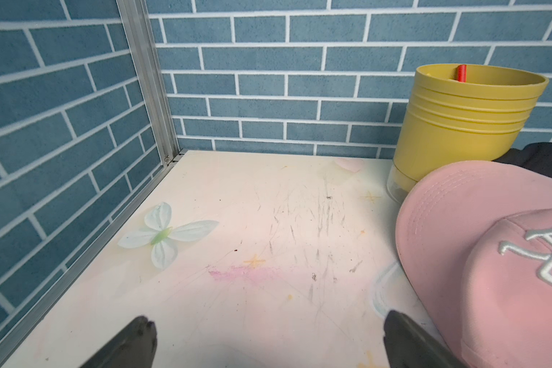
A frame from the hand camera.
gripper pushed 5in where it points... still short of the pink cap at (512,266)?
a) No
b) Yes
a) No
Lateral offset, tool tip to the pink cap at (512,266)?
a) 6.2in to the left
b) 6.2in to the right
b) 6.2in to the right
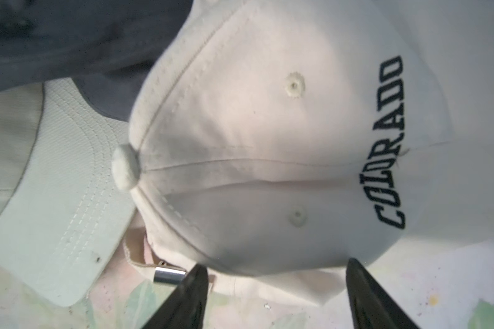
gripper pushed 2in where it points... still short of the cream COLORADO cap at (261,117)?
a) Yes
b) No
b) No
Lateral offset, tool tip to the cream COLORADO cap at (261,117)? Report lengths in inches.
0.2in to the left
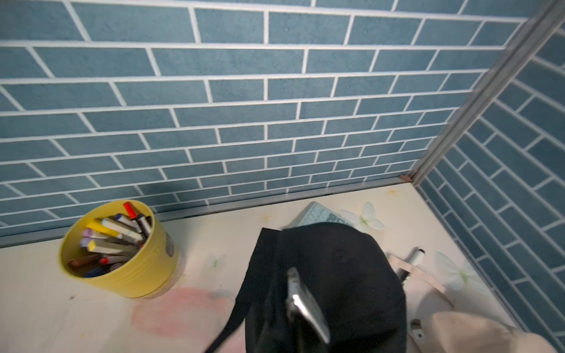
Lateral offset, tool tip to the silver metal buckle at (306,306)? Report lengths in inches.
0.3in to the right
